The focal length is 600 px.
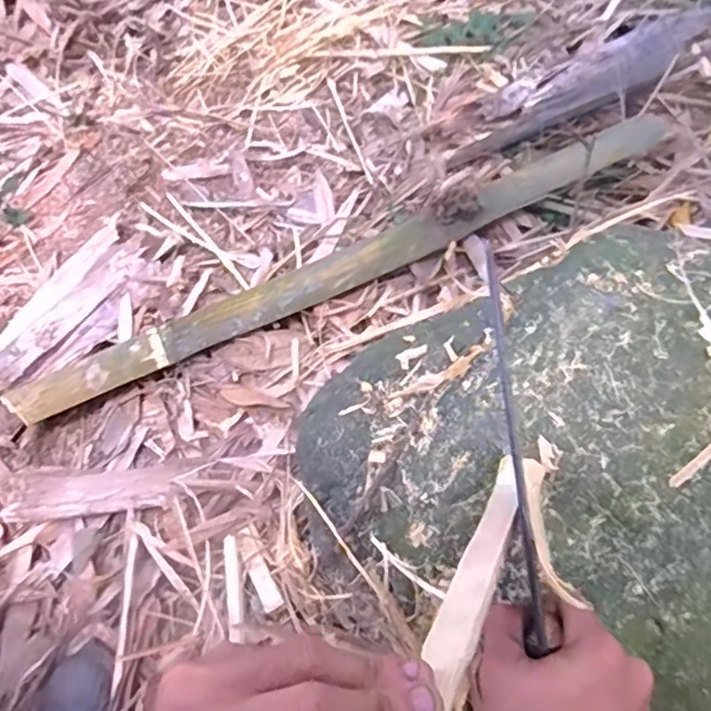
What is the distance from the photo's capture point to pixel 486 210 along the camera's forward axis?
2.909 feet

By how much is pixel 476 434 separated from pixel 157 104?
3.644 ft

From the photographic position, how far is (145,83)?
50.46 inches

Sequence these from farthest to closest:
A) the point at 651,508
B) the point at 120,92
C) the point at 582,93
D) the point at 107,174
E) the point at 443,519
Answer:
the point at 120,92 > the point at 107,174 > the point at 582,93 > the point at 443,519 > the point at 651,508

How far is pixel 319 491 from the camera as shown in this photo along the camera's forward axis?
0.520 meters

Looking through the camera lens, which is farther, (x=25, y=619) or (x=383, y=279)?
(x=383, y=279)

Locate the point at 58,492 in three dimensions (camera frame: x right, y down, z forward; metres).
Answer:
(-0.391, 0.180, 0.781)

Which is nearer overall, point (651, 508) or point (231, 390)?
point (651, 508)

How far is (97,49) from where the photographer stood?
131.6 cm

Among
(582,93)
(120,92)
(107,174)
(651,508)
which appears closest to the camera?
(651,508)

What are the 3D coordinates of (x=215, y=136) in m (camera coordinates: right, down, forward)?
(-0.274, -0.427, 1.180)

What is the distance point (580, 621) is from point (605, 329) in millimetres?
210

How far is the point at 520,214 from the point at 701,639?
0.689 meters

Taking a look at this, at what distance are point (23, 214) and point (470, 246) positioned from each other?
0.810 m

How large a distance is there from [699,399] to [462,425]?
0.526 ft

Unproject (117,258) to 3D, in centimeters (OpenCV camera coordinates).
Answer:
(-38.1, -15.5, 96.1)

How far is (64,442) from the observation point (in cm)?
83.5

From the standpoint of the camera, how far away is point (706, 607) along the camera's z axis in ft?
1.206

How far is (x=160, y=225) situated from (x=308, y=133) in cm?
35.5

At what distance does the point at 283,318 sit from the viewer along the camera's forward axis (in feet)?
2.844

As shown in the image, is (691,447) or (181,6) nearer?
(691,447)

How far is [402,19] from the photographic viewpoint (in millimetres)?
1287

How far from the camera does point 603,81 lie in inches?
40.33
